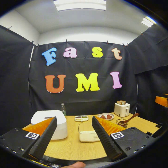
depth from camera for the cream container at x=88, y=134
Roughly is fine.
About 353 millimetres.
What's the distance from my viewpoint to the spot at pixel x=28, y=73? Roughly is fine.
About 882 millimetres.
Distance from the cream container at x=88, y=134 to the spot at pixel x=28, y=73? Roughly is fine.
About 1136 millimetres.
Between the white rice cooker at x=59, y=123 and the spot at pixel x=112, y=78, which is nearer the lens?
The white rice cooker at x=59, y=123.
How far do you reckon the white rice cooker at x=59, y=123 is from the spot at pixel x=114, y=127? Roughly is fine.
About 345 millimetres.
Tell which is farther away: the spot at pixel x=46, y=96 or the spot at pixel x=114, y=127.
The spot at pixel x=46, y=96.
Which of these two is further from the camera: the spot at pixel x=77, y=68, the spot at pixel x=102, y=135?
The spot at pixel x=77, y=68.
